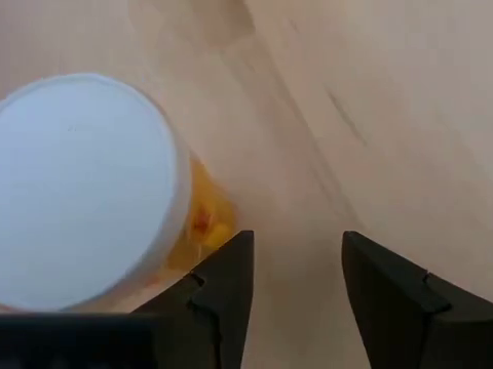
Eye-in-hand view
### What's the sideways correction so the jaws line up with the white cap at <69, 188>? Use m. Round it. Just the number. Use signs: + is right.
-0.04

